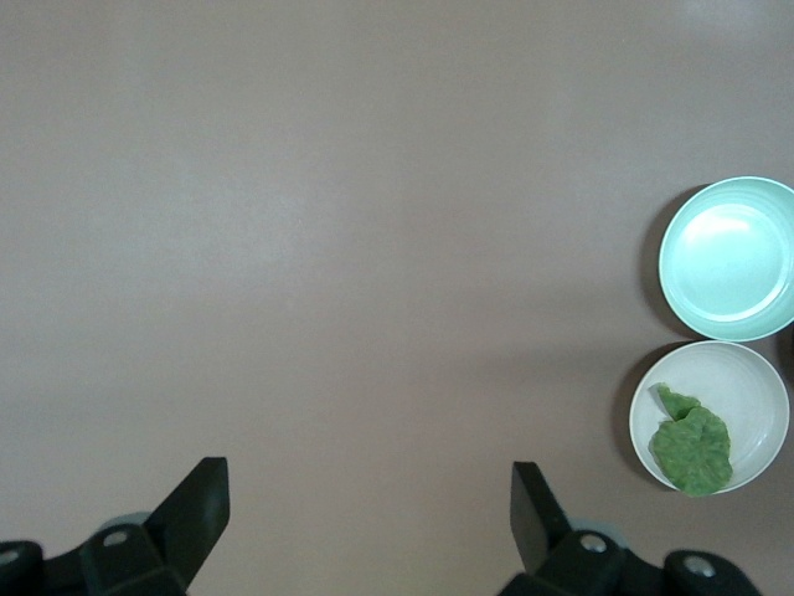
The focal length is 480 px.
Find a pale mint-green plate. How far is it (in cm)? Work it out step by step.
Pixel: (726, 255)
Opposite edges: (726, 180), (726, 339)
Size in pixels = 339 - 180 = 159 px
Real size ≈ 19.2 cm
Distance from the camera = focal length · real size / size in pixels = 480 · 19.2 / 159 = 58.0 cm
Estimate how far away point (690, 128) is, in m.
0.580
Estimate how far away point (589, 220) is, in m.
0.593
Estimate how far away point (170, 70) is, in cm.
57.6
